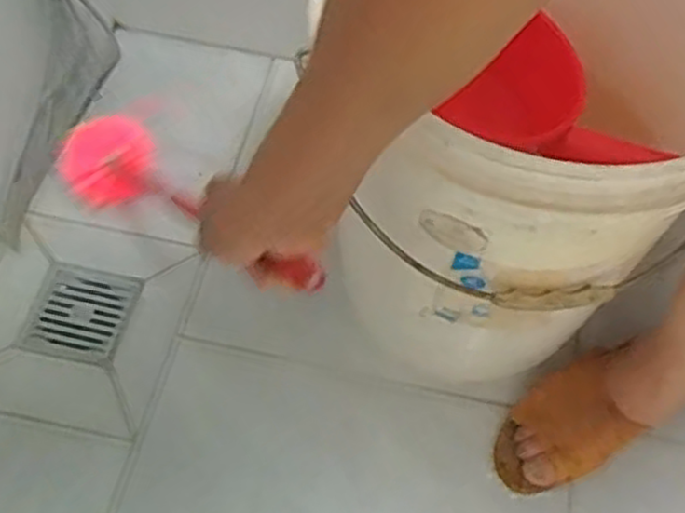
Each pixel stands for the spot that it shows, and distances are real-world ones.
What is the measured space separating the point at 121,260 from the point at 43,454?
214mm

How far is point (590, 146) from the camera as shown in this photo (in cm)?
53.1

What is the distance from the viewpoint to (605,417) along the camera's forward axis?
655 mm

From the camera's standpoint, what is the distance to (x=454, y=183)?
1.435 ft

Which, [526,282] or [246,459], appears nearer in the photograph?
[526,282]

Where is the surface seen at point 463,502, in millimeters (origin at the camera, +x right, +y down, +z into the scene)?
(109, 221, 660)

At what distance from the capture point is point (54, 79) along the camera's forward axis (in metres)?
0.788

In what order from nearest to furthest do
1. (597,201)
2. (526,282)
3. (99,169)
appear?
(597,201) → (526,282) → (99,169)

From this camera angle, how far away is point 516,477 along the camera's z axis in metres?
0.658

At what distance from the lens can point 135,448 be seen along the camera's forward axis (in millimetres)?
679

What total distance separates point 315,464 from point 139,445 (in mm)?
165

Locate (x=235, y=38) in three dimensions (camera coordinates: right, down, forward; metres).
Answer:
(-0.153, -0.310, 1.043)

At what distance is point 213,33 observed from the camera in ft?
3.354

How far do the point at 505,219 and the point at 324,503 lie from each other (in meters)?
0.350

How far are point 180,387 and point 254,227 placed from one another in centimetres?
34.3

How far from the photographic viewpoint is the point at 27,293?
2.436ft

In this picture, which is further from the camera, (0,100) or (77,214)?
(77,214)

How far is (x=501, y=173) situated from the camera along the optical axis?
418mm

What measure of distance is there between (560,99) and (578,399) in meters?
0.279

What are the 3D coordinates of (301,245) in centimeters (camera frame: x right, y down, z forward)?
(-2.4, -0.6, 42.1)

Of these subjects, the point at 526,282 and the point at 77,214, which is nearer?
the point at 526,282

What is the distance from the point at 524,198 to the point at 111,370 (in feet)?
1.520

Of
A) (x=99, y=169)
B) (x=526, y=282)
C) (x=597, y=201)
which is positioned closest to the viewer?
(x=597, y=201)
